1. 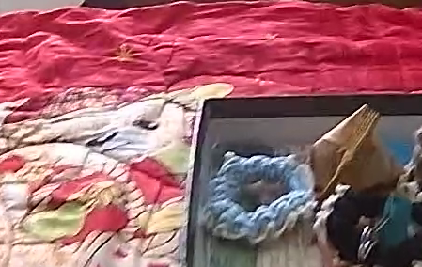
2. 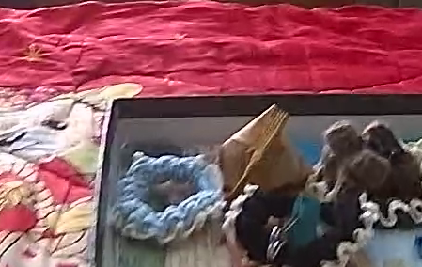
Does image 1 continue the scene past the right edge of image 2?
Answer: No
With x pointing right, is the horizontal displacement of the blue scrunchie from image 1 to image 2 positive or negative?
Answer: Negative
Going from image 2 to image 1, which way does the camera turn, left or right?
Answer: Left
